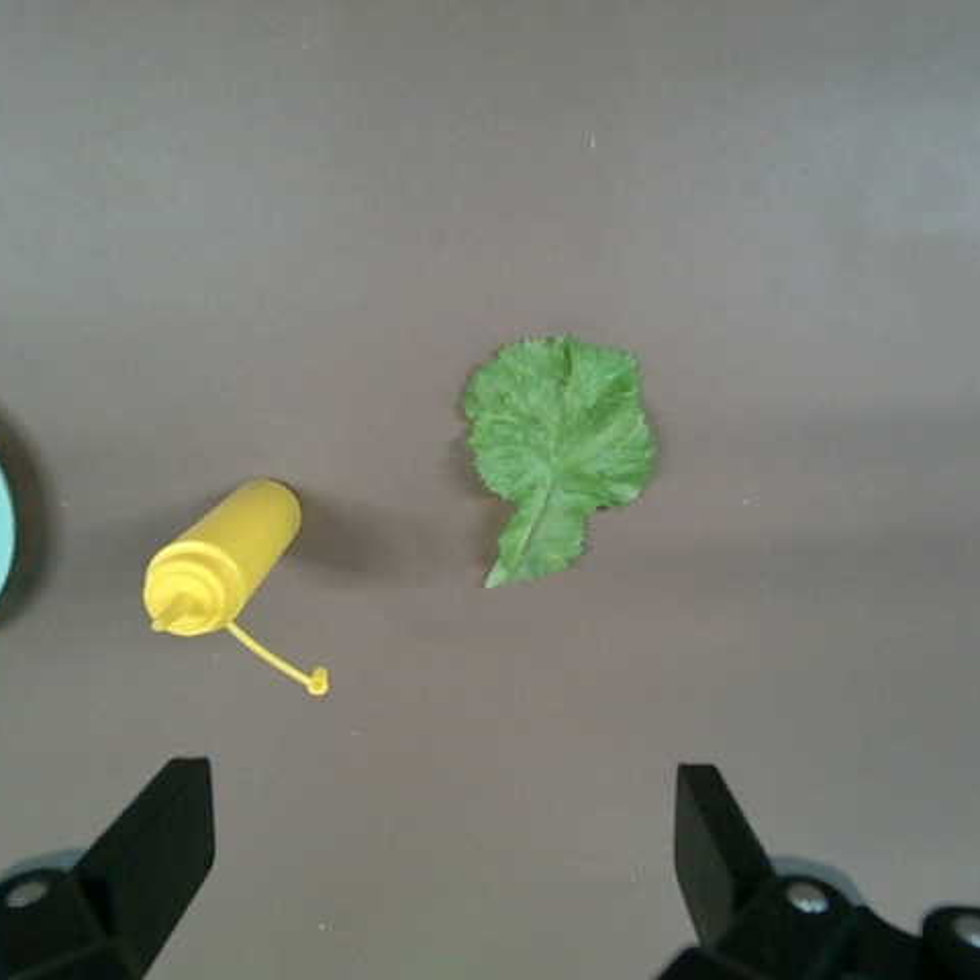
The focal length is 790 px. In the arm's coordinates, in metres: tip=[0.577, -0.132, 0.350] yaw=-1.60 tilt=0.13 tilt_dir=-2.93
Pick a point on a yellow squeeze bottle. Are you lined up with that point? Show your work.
Yellow squeeze bottle: at (201, 580)
Spot straight below the gripper: (463, 453)
Error right in the picture ≈ -0.122 m
Error up in the picture ≈ -0.029 m
Picture right, in the arm's axes = (cos(yaw), sin(yaw)) = (cos(-1.60), sin(-1.60)) = (-0.029, -1.000)
Picture up, in the arm's axes = (-sin(yaw), cos(yaw)) = (1.000, -0.029)
Move = error right * picture right + error up * picture up = -0.122 * (-0.029, -1.000) + (-0.029) * (1.000, -0.029) = (-0.025, 0.123) m
Goal = tip + move = (0.577, -0.132) + (-0.025, 0.123) = (0.552, -0.009) m
Length of the move = sqrt((-0.025)^2 + 0.123^2) = 0.126 m
Lined up (within 0.02 m)? 0.126 >= 0.02, so no
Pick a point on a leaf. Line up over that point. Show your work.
Leaf: at (560, 439)
Spot straight below the gripper: (463, 453)
Error right in the picture ≈ 0.061 m
Error up in the picture ≈ 0.011 m
Picture right, in the arm's axes = (cos(yaw), sin(yaw)) = (cos(-1.60), sin(-1.60)) = (-0.029, -1.000)
Picture up, in the arm's axes = (-sin(yaw), cos(yaw)) = (1.000, -0.029)
Move = error right * picture right + error up * picture up = 0.061 * (-0.029, -1.000) + 0.011 * (1.000, -0.029) = (0.009, -0.061) m
Goal = tip + move = (0.577, -0.132) + (0.009, -0.061) = (0.586, -0.193) m
Length of the move = sqrt(0.009^2 + (-0.061)^2) = 0.062 m
Lined up before moving (within 0.02 m)? 0.062 >= 0.02, so no
